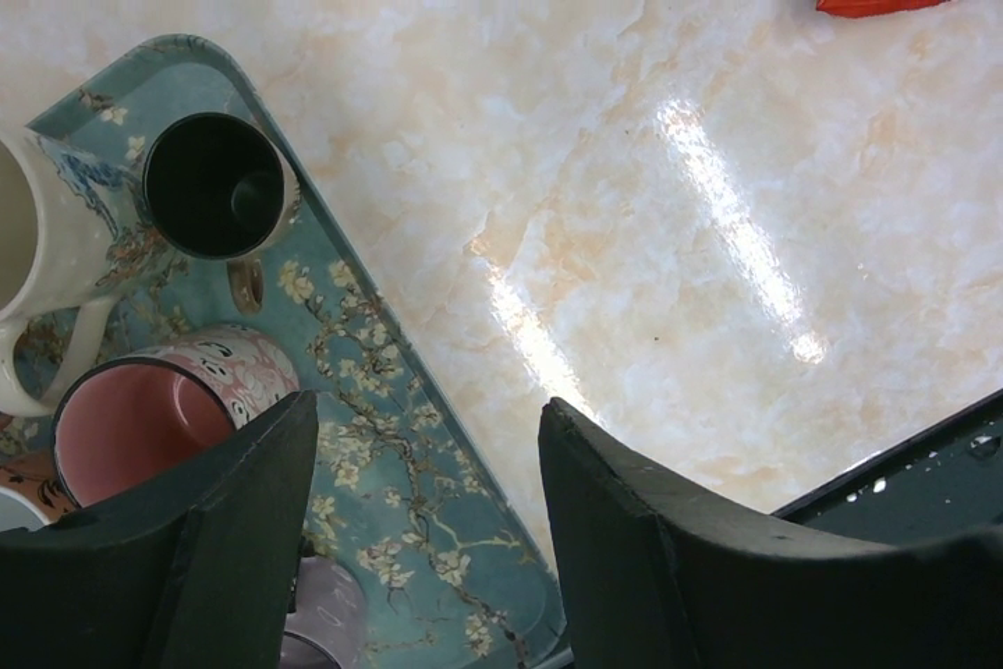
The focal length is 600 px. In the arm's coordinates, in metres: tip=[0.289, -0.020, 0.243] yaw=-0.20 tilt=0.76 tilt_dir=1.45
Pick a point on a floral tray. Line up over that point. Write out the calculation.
Floral tray: at (407, 488)
Spot straight below the gripper: (450, 326)
Gap right in the picture ≈ -0.027 m
Gap up in the picture ≈ -0.104 m
Picture right, in the arm's axes = (cos(yaw), sin(yaw)) = (cos(-0.20), sin(-0.20)) = (0.980, -0.199)
Picture up, in the arm's axes = (-sin(yaw), cos(yaw)) = (0.199, 0.980)
Move = gap right × picture right + gap up × picture up = -0.027 × (0.980, -0.199) + (-0.104) × (0.199, 0.980) = (-0.047, -0.097) m
Target = tip + move = (0.289, -0.020) + (-0.047, -0.097) = (0.242, -0.117) m
Distance to move = √((-0.047)² + (-0.097)²) = 0.108 m
Lined up already (within 0.02 m)? 0.108 ≥ 0.02, so no
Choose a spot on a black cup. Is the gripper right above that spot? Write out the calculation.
Black cup: at (216, 184)
Spot straight below the gripper: (450, 326)
Gap right in the picture ≈ -0.128 m
Gap up in the picture ≈ 0.081 m
Picture right, in the arm's axes = (cos(yaw), sin(yaw)) = (cos(-0.20), sin(-0.20)) = (0.980, -0.199)
Picture up, in the arm's axes = (-sin(yaw), cos(yaw)) = (0.199, 0.980)
Move = gap right × picture right + gap up × picture up = -0.128 × (0.980, -0.199) + 0.081 × (0.199, 0.980) = (-0.109, 0.105) m
Target = tip + move = (0.289, -0.020) + (-0.109, 0.105) = (0.180, 0.085) m
Distance to move = √((-0.109)² + 0.105²) = 0.151 m
Lined up (within 0.02 m)? 0.151 ≥ 0.02, so no
